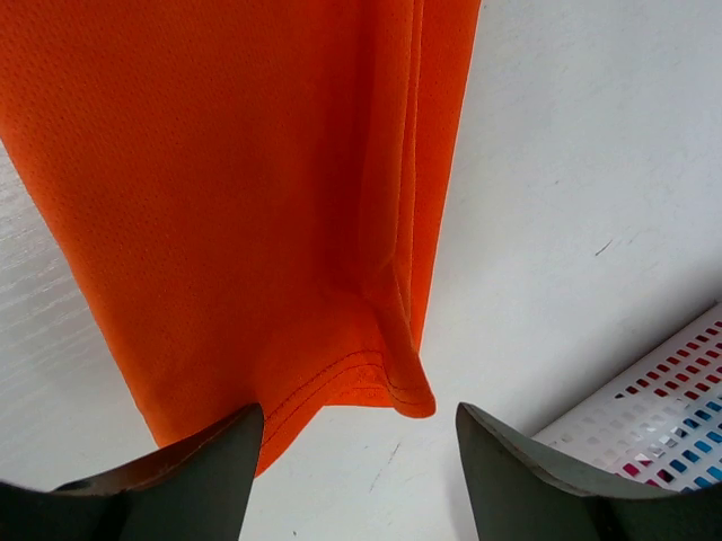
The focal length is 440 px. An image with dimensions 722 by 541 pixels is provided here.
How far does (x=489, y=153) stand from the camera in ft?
0.535

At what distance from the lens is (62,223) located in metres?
0.101

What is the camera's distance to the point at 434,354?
222 mm

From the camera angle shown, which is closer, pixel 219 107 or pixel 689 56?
pixel 219 107

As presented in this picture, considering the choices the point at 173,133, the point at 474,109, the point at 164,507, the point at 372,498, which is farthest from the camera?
the point at 372,498

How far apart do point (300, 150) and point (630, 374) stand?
273 millimetres

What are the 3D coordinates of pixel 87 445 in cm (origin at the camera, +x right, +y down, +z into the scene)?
(-10.4, 6.4, 16.5)

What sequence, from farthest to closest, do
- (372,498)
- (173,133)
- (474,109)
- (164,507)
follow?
1. (372,498)
2. (474,109)
3. (173,133)
4. (164,507)

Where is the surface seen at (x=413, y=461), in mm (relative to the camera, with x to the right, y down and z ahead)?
(31, 112, 265)

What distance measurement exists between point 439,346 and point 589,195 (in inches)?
3.99

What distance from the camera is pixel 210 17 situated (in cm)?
9.5

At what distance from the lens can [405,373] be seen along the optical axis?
0.556 ft

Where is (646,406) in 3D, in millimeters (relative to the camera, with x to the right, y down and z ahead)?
(174, 79, 267)

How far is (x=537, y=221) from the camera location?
20.0 centimetres

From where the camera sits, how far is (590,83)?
6.47 inches

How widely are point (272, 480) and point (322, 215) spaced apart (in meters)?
0.149

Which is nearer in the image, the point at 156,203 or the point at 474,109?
the point at 156,203

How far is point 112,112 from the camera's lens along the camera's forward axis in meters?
0.094

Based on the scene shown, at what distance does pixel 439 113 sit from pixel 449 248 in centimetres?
6.5

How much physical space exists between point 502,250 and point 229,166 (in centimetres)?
13.3

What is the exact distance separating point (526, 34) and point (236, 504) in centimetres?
16.5

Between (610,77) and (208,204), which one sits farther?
(610,77)

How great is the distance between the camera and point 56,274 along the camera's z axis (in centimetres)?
12.1
